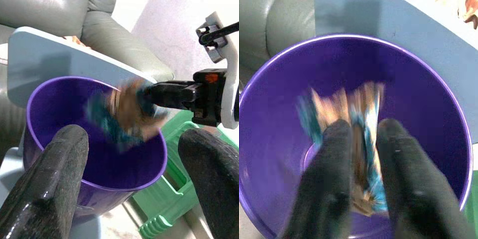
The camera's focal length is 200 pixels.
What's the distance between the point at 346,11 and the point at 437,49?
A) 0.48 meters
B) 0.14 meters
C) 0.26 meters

B

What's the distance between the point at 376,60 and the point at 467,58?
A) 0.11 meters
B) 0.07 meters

A

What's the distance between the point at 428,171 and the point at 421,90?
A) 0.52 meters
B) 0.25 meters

B

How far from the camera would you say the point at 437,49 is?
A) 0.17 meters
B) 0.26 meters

B

